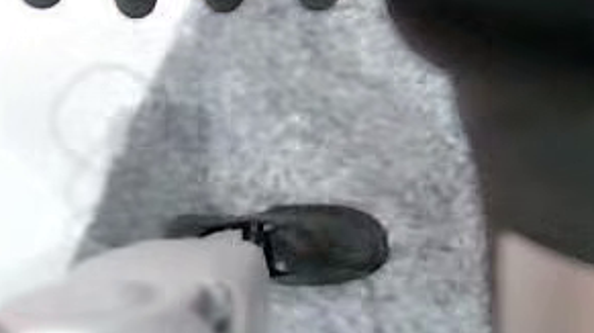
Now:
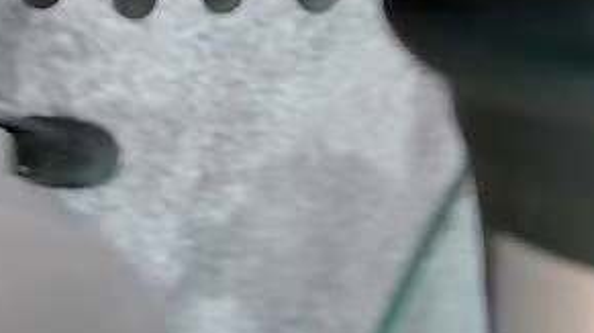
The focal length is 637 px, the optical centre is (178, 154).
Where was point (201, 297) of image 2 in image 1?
out of view
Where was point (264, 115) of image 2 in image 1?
hidden
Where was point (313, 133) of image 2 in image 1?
out of view
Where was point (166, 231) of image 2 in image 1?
[455, 320]
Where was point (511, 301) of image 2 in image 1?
on the gripper
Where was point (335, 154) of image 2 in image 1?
out of view
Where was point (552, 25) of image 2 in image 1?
on the gripper
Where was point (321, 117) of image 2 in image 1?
out of view
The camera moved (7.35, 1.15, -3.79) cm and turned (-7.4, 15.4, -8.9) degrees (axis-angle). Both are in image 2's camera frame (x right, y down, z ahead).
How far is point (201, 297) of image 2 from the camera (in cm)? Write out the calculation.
Same point in image 1: out of view, so can't triangulate
Depth by eye ≈ 64.4 cm
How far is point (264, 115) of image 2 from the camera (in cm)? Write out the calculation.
Same point in image 1: hidden, so can't triangulate
Depth by eye ≈ 63.4 cm
